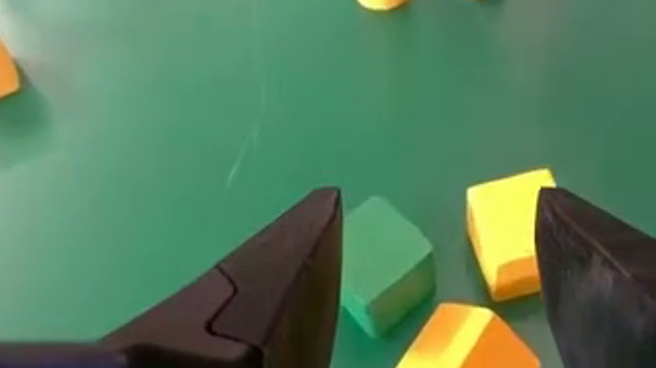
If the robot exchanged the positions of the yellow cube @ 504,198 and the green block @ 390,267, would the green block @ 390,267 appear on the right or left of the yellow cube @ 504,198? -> right
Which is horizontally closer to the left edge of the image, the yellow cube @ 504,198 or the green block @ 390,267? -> the green block
